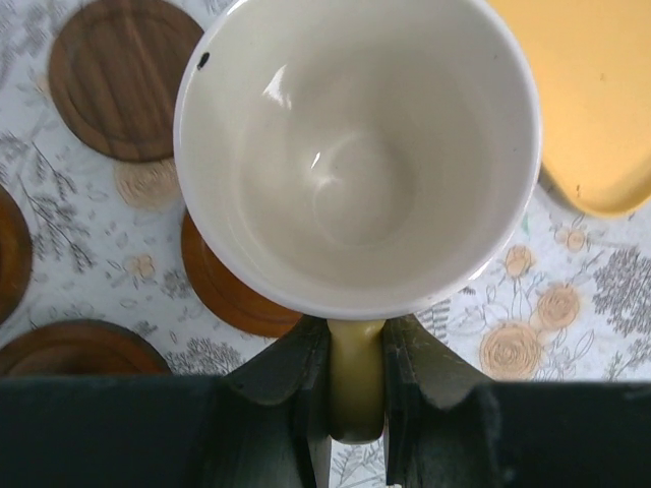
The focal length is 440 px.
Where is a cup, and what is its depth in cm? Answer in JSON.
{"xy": [357, 121], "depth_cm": 13.3}
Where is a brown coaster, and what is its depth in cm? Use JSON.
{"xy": [124, 45], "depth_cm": 23.3}
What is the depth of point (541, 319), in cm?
27.1
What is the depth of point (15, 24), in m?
0.233
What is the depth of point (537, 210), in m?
0.266
